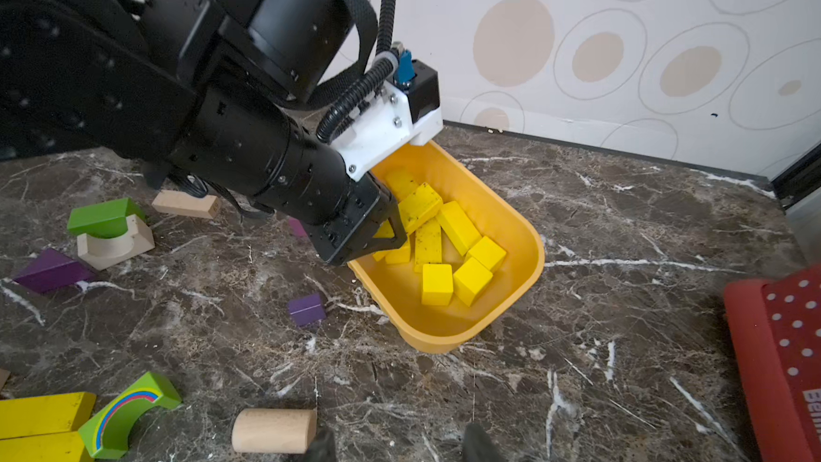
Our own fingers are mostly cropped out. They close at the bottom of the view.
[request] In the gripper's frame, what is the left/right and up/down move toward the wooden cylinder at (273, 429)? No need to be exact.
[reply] 10 centimeters to the left, 13 centimeters down
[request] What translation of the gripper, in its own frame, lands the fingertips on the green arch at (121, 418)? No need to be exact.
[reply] 23 centimeters to the left, 14 centimeters down, 12 centimeters forward
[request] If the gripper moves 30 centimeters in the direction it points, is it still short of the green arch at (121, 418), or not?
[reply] no
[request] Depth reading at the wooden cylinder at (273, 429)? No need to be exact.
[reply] 25 centimeters
